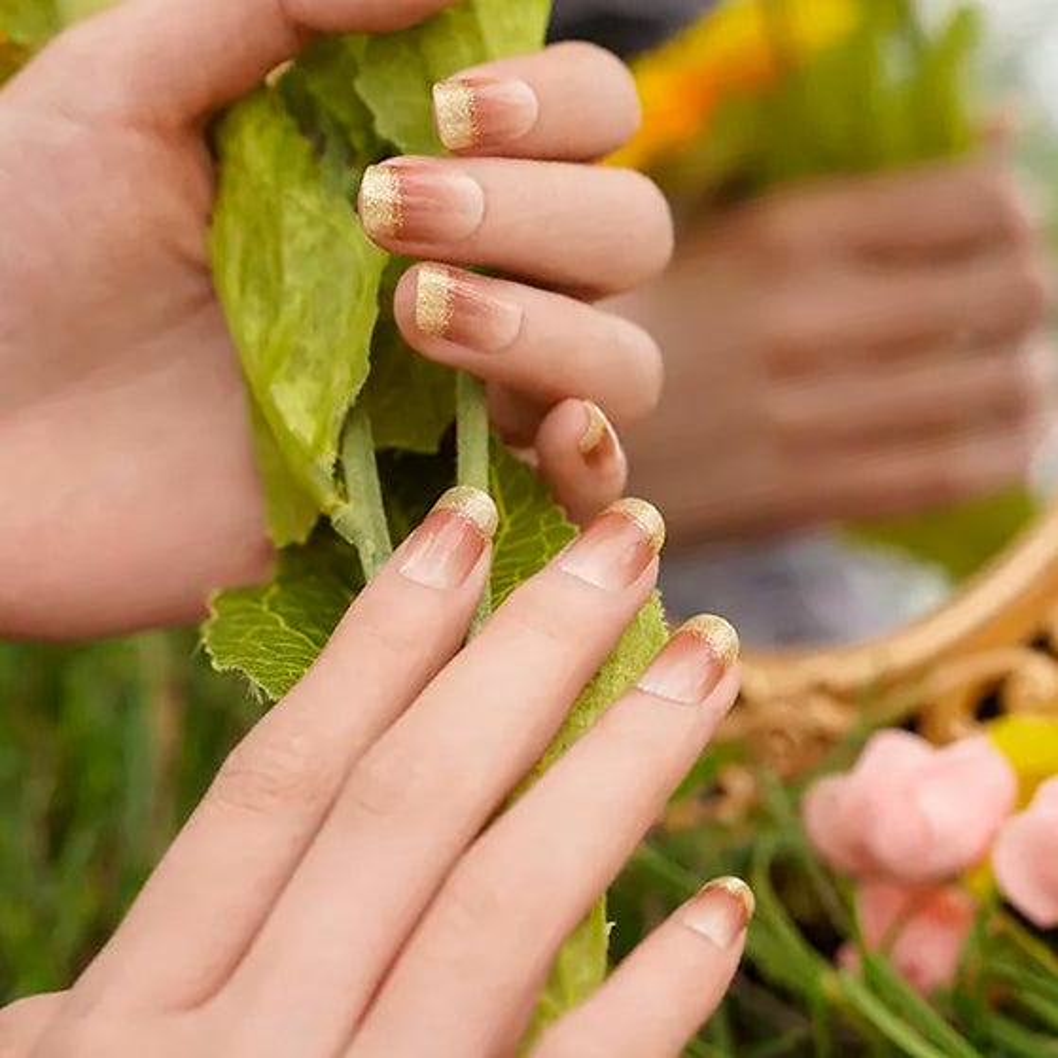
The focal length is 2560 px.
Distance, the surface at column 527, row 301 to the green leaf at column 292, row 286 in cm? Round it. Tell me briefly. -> ~3 centimeters
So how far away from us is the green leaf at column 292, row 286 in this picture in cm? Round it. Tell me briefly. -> Roughly 34 centimeters.
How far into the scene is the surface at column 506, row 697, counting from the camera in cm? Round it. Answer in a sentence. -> The depth is 29 centimeters.
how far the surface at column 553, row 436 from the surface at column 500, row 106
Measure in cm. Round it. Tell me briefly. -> ~5 centimeters
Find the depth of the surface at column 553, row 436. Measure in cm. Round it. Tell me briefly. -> Close to 35 centimeters.
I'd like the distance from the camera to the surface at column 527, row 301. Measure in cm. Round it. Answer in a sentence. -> The depth is 34 centimeters.
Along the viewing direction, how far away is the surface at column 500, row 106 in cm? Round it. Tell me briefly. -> About 33 centimeters.
